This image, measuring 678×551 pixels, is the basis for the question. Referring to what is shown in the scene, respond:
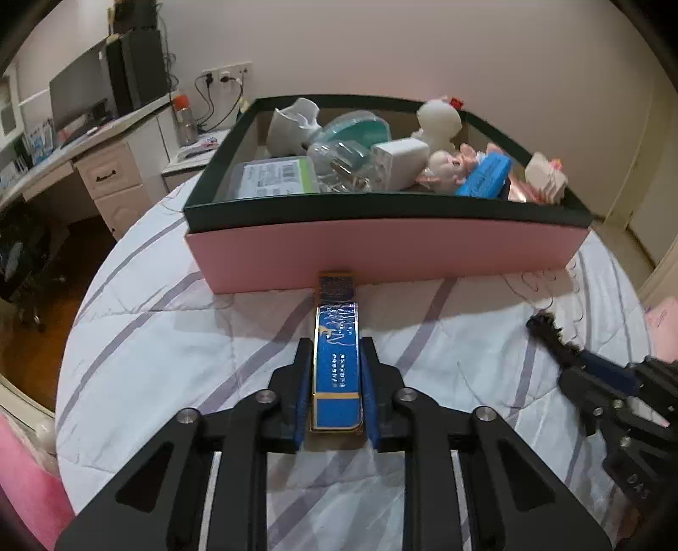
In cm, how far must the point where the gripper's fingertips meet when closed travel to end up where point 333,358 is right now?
2.6

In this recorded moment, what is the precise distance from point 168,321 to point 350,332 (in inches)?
3.87

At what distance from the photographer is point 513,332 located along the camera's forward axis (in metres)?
0.124

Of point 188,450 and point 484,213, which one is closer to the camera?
point 188,450

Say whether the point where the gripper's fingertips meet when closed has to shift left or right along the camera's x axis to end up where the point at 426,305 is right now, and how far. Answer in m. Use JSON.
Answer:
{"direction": "right", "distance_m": 0.052}

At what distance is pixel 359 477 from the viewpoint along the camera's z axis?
8.1 centimetres

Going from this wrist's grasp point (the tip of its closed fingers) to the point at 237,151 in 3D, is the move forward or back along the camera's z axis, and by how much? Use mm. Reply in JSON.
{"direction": "forward", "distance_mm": 45}

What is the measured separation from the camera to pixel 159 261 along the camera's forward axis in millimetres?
150

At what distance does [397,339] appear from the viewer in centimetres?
12.3

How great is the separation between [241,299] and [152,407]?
0.252 ft

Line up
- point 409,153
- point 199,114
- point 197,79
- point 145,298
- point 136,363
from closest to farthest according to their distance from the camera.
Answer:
point 136,363, point 145,298, point 409,153, point 197,79, point 199,114

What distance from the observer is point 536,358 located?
0.367 feet

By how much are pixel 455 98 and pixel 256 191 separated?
141.2 cm

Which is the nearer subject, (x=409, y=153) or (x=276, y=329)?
(x=276, y=329)

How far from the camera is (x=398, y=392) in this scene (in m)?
0.078

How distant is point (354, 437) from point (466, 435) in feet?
0.156

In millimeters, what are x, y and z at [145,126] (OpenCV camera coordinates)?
(-693, -562, 655)

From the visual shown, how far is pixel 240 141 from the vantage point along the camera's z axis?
0.187 meters

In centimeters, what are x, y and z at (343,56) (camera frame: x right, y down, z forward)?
(5.1, -99.2, 85.2)

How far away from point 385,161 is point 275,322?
0.134m

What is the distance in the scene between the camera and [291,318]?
13.0cm

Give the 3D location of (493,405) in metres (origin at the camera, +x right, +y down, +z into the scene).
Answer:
(0.078, 0.061, 0.098)

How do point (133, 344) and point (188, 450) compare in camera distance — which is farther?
point (133, 344)

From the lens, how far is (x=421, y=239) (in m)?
0.124

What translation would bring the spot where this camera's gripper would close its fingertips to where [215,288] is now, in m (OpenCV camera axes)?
(-0.065, -0.029, 0.004)

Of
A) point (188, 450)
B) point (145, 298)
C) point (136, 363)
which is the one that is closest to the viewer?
point (188, 450)

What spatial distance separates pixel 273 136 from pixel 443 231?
0.585ft
